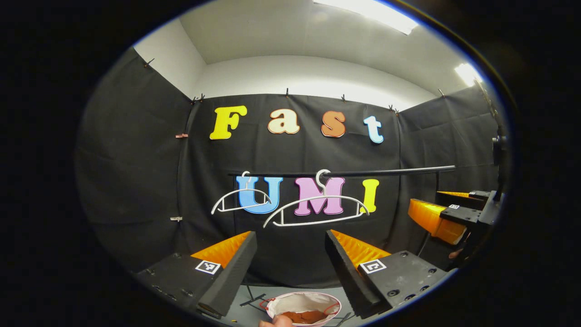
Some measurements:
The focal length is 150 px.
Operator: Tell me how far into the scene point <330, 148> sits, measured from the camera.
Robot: roughly 101.5cm
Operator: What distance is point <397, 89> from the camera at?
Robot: roughly 122.1cm
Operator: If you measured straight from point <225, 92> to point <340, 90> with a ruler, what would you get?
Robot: roughly 113.6cm
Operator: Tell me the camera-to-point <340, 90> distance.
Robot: roughly 121.2cm
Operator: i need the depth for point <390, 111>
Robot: roughly 105.2cm
